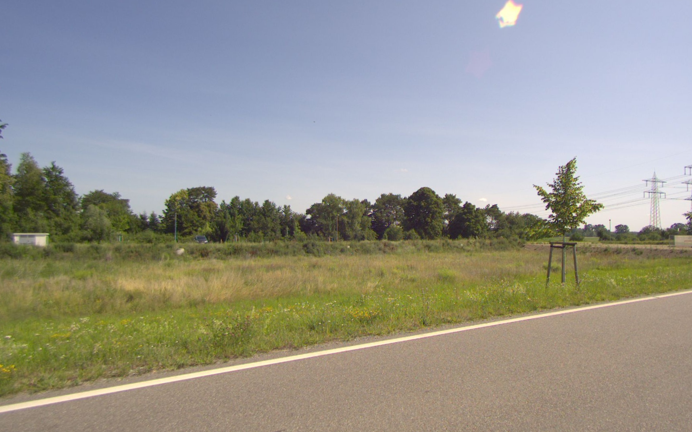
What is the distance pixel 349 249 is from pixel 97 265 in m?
32.6

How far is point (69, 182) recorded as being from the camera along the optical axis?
228 ft

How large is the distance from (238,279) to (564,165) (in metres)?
19.6

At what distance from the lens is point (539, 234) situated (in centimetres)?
1338

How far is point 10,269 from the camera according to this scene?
27.7m

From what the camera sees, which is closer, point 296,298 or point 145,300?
point 145,300

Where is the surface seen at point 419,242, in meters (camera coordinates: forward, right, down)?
(66.07, 12.32, 4.31)

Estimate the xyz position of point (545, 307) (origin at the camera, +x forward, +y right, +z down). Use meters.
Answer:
(7.19, 3.61, 1.59)

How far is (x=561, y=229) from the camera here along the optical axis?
12.6 meters

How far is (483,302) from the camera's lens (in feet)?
25.0

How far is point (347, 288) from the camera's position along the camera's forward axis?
80.5 feet

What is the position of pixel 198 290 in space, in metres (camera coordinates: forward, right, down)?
(20.62, -7.70, 3.77)

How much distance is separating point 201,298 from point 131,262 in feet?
68.2

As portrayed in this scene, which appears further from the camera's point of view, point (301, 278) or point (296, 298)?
point (301, 278)

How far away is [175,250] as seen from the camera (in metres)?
47.3

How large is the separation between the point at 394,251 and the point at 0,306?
4843 centimetres

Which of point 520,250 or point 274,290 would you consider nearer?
point 274,290

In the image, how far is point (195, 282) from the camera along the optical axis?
80.3ft

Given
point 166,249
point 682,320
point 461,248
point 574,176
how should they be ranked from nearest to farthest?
1. point 682,320
2. point 574,176
3. point 166,249
4. point 461,248

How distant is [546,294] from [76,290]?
1956 cm

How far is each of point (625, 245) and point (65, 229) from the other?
295 ft

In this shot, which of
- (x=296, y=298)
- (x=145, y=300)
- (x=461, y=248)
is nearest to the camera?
(x=145, y=300)

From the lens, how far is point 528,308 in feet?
23.5
